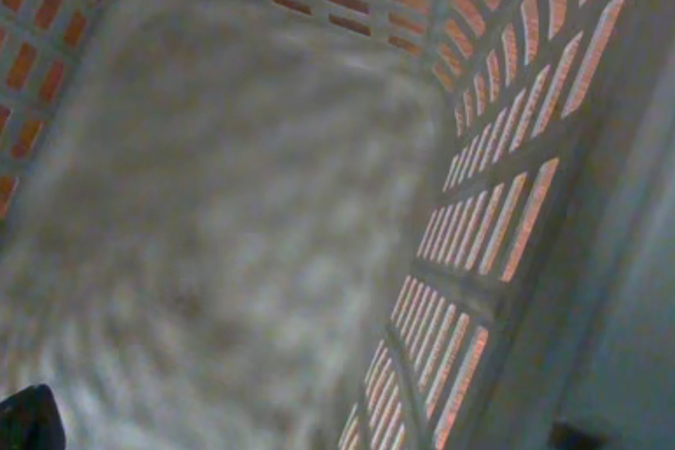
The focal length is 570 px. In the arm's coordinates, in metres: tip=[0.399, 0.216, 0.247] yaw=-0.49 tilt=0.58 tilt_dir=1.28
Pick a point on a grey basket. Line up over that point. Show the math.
Grey basket: pixel (221, 212)
Spot straight below the gripper: (391, 325)
Error right in the picture ≈ -0.086 m
Error up in the picture ≈ 0.056 m
Picture right, in the arm's axes = (cos(yaw), sin(yaw)) = (cos(-0.49), sin(-0.49)) = (0.882, -0.471)
Picture up, in the arm's axes = (-sin(yaw), cos(yaw)) = (0.471, 0.882)
Move = error right × picture right + error up × picture up = -0.086 × (0.882, -0.471) + 0.056 × (0.471, 0.882) = (-0.049, 0.090) m
New position = tip + move = (0.399, 0.216) + (-0.049, 0.090) = (0.350, 0.306) m
Length of the move = √((-0.049)² + 0.090²) = 0.102 m
Lined up already (within 0.02 m)? 0.102 ≥ 0.02, so no
